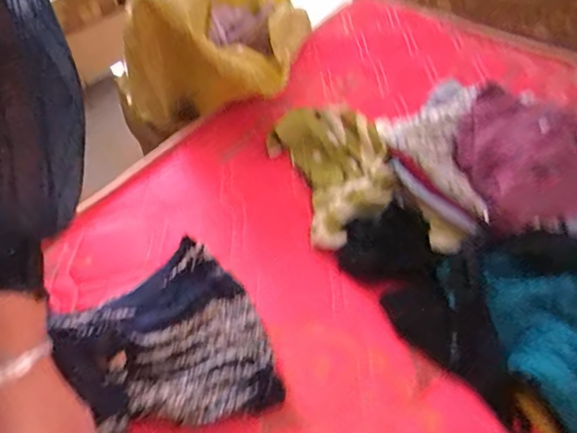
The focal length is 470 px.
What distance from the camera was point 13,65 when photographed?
0.29m

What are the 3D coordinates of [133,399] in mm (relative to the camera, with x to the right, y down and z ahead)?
(-151, 178, 462)

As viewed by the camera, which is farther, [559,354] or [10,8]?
[559,354]

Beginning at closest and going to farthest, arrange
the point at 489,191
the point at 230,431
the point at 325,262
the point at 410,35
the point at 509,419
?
the point at 230,431 → the point at 509,419 → the point at 325,262 → the point at 489,191 → the point at 410,35

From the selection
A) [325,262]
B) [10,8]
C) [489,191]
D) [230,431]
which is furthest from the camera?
[489,191]

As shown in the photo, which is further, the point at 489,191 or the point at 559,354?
the point at 489,191

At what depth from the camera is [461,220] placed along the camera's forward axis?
2.087ft

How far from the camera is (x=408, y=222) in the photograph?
59.9 cm

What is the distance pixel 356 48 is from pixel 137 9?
43.9 centimetres

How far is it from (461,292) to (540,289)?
0.09 m

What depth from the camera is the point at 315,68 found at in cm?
95.4

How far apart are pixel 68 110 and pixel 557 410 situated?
0.54 meters

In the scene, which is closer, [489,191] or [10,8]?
[10,8]

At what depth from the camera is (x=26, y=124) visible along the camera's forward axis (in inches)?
12.04

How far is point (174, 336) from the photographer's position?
20.27 inches

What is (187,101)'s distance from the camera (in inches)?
30.11

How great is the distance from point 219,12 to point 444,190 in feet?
1.98

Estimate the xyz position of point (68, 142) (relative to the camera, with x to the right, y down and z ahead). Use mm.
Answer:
(-151, -51, 326)

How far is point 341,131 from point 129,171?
0.35m

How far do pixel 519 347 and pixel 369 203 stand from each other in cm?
24.5

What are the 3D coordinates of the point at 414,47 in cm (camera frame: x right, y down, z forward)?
(26.9, -36.0, 101.2)

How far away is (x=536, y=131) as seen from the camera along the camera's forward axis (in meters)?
0.68

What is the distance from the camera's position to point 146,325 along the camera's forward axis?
516 mm
